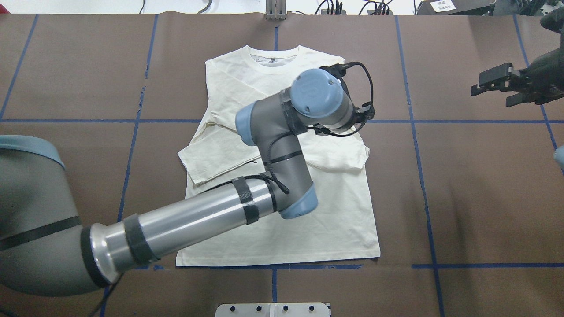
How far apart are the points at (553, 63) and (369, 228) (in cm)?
49.2
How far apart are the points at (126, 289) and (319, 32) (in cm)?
92.5
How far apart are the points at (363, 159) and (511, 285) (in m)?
0.464
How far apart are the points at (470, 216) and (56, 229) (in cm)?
88.7
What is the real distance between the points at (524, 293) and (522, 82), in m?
0.521
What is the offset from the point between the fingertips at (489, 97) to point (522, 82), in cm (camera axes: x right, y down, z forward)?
-0.4, -0.7, -9.4
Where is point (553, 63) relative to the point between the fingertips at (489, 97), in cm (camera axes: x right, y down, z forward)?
-0.2, -2.3, -15.7
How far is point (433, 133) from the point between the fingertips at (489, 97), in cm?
24.4
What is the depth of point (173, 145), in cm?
86.5
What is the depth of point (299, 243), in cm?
77.3
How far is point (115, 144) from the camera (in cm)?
86.5
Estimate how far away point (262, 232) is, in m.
0.788
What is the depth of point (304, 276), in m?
0.749
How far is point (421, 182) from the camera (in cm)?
83.6
